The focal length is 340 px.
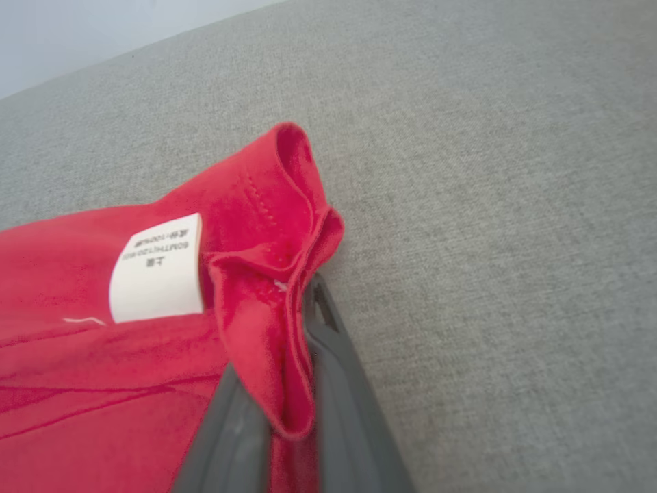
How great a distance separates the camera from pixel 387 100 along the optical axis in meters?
0.154

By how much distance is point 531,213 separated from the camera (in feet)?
0.375

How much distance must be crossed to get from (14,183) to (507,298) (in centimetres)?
23.3

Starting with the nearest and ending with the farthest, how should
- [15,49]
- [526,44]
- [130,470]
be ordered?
[130,470]
[526,44]
[15,49]

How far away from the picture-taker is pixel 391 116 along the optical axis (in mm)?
148

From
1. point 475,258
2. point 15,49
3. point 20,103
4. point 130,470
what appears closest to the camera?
point 130,470

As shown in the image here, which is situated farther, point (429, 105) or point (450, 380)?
point (429, 105)

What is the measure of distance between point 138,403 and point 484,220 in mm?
121

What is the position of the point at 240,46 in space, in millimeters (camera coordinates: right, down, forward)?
(-57, -131, 214)

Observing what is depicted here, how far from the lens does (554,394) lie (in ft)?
0.288

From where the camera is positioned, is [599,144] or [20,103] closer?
[599,144]

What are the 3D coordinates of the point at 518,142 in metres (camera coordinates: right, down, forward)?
(0.072, -0.040, 0.131)

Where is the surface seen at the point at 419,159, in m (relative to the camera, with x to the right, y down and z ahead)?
(0.035, -0.034, 0.132)

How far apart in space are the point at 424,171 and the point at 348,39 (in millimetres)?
117

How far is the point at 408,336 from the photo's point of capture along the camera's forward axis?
0.099 m

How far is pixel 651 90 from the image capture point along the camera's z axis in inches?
5.51

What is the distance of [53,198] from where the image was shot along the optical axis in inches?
5.93

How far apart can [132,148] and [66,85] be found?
0.138 meters

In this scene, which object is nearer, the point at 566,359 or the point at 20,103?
the point at 566,359

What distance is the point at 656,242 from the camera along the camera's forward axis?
0.105 meters

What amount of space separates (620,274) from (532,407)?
49 mm

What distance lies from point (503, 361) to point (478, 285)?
2.2 centimetres

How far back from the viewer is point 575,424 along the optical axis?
8.4 centimetres
